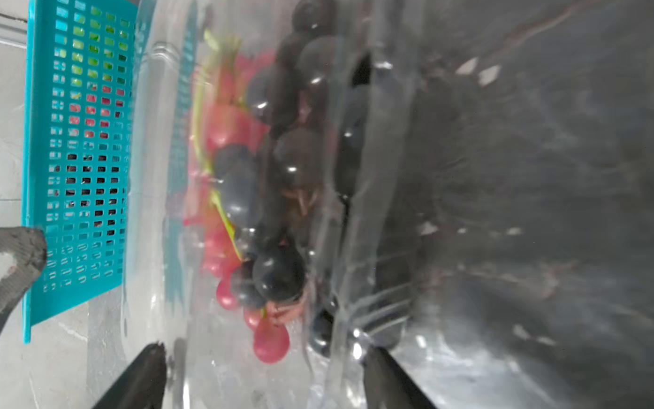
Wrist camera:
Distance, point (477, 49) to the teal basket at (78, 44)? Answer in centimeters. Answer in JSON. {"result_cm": 31}
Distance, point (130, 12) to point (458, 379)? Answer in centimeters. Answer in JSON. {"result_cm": 37}
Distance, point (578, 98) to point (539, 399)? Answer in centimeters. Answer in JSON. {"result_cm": 8}
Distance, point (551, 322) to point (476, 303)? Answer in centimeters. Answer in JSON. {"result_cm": 2}
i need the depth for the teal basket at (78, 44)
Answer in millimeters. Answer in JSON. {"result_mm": 239}
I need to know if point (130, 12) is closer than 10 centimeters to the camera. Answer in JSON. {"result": false}
